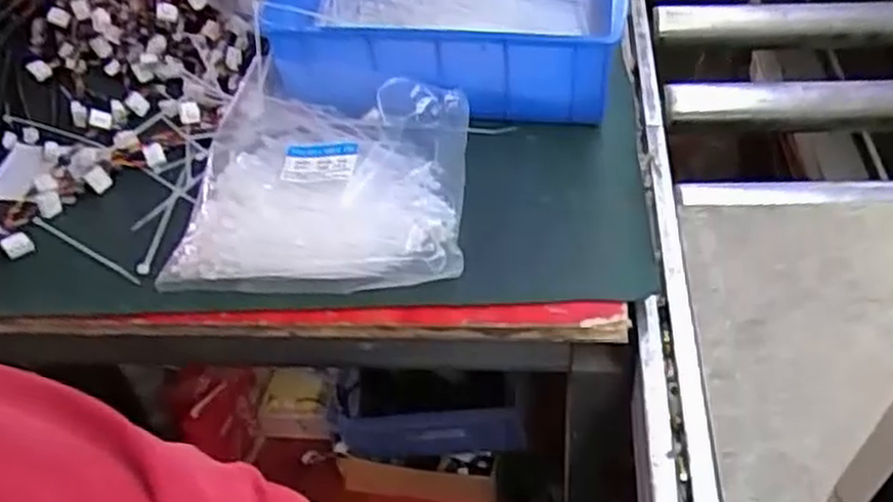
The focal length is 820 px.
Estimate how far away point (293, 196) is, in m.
0.597
